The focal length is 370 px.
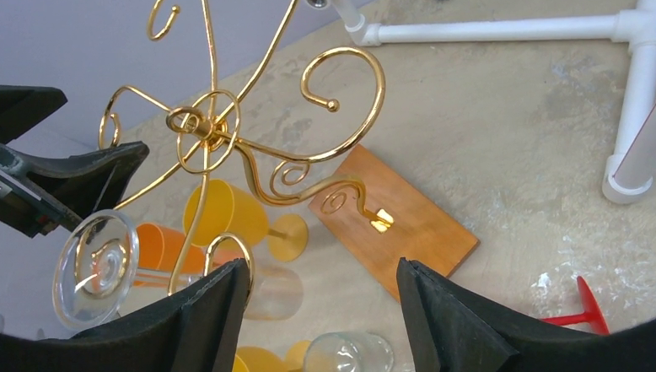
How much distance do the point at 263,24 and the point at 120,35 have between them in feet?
0.823

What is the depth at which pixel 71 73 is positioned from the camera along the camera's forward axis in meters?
0.704

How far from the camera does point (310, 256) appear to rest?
538 mm

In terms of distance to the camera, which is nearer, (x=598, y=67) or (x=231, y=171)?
(x=598, y=67)

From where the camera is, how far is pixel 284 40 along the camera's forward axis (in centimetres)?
68.6

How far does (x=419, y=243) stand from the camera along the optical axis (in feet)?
1.471

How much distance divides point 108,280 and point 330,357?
10.04 inches

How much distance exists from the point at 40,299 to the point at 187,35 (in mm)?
602

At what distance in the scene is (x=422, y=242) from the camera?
1.468 ft

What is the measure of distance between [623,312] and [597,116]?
0.702ft

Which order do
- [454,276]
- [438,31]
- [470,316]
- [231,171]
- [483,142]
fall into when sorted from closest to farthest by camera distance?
[470,316], [454,276], [483,142], [438,31], [231,171]

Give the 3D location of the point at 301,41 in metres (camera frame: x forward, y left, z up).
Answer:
(0.681, 0.049, 0.266)

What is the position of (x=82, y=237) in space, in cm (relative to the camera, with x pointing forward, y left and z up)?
(21.9, 14.9, -3.1)

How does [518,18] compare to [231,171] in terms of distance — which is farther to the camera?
[231,171]

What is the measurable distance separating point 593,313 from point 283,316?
36.8 centimetres

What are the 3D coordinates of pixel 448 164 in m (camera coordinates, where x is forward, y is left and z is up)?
(0.483, -0.158, 0.029)

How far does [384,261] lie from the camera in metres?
0.462

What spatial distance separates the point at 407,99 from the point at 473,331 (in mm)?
500

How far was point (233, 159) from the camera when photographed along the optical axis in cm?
67.3

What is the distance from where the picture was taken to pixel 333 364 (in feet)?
1.268

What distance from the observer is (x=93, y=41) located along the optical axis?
64.4cm

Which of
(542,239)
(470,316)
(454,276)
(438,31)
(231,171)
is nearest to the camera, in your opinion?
(470,316)
